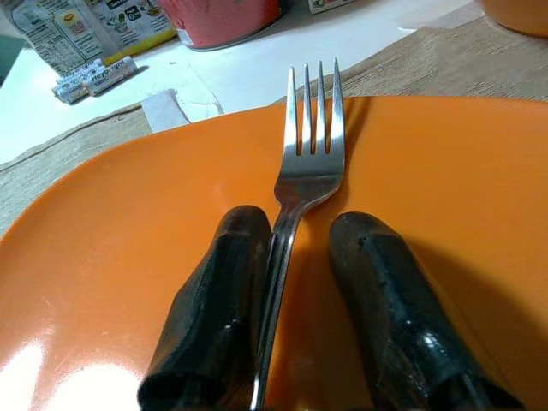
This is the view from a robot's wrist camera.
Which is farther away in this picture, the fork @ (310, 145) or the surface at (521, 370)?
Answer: the fork @ (310, 145)
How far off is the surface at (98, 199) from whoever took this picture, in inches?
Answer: 6.1 in
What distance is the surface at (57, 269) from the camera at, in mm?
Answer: 136 mm
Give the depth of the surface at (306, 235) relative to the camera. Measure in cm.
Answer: 11.1 cm
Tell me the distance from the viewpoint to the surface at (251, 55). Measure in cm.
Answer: 24.8 cm
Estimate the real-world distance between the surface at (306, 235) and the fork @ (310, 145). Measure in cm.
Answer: 4.3 cm
